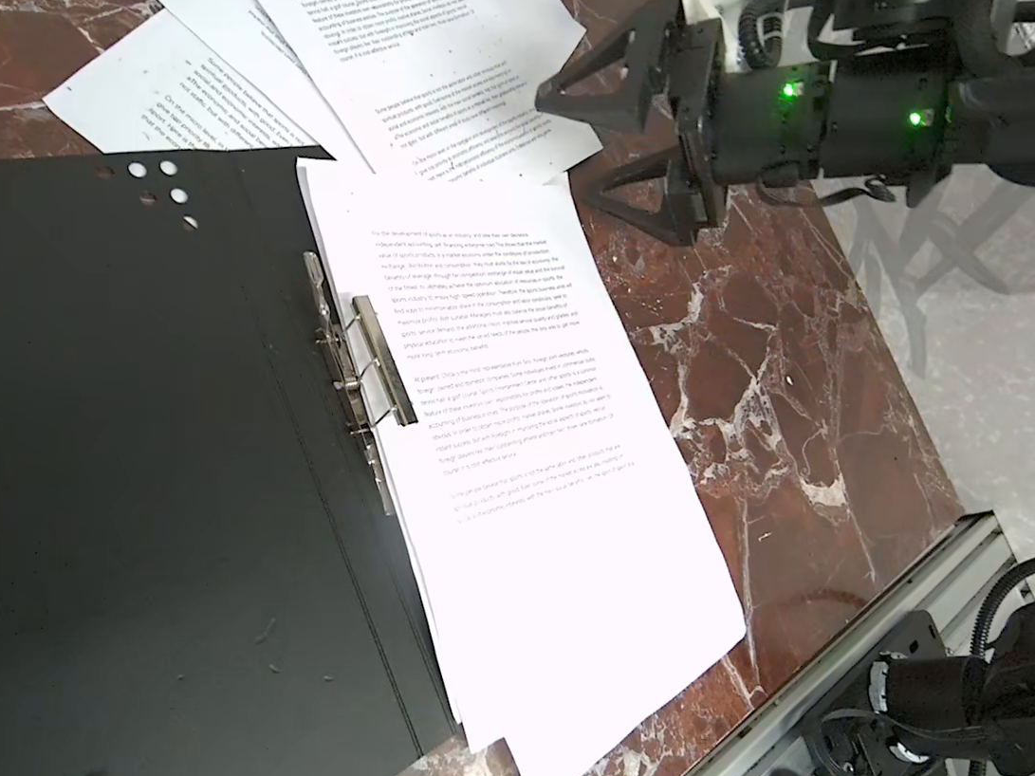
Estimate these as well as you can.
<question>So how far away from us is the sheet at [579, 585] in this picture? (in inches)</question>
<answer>approx. 14.7in</answer>
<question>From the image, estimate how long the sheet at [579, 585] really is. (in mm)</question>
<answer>approx. 330mm</answer>
